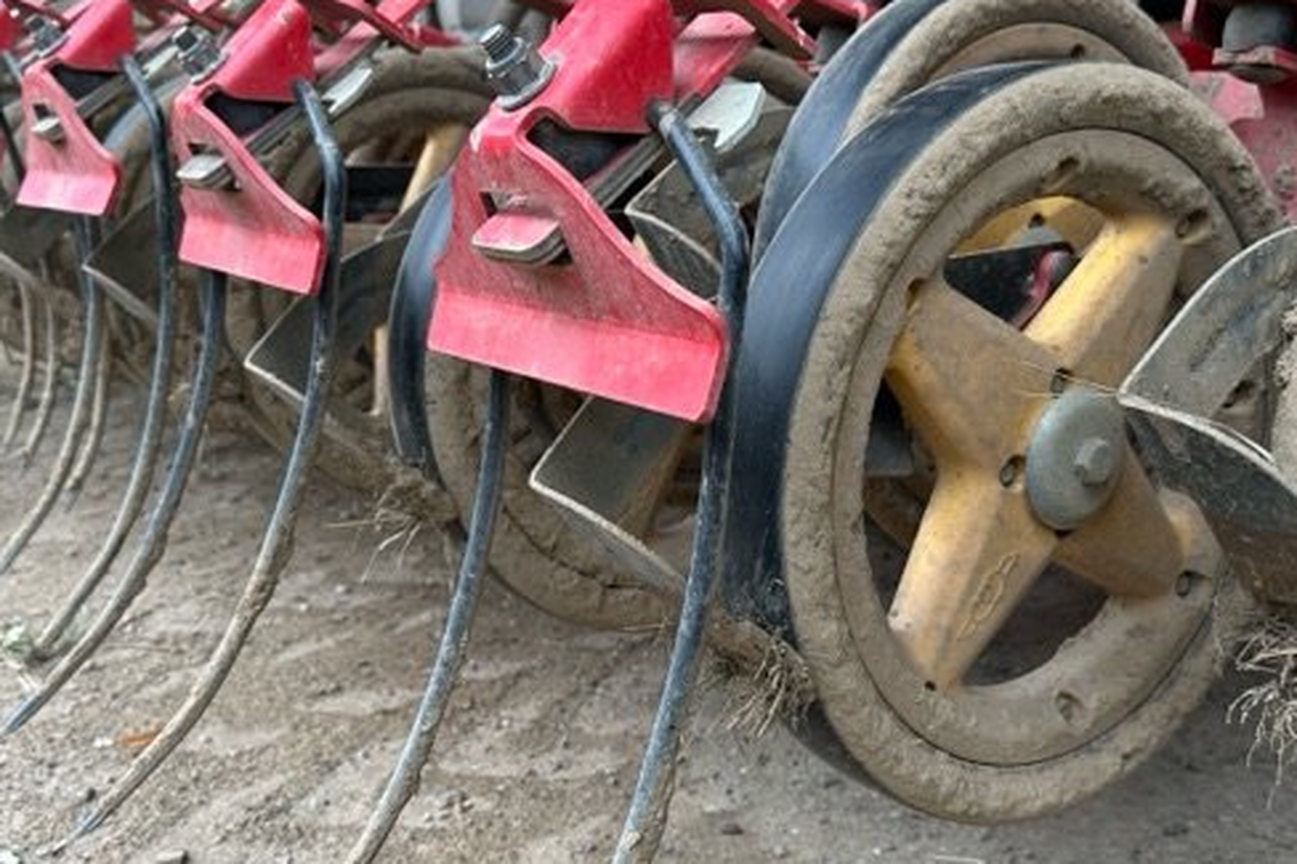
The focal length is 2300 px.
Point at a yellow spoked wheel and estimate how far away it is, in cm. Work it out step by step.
Location: (984, 432)
Endpoints: (947, 814), (1021, 70)
Size in the image = √((1021 − 947)² + (814 − 70)²) = 748 px
Actual size ≈ 35.4 cm
Distance from the camera = focal length × actual size ÷ size in the image = 2300 × 35.4 ÷ 748 = 108.9 cm
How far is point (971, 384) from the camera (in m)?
1.063
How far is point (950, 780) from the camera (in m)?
1.075
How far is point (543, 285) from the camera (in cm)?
106.7
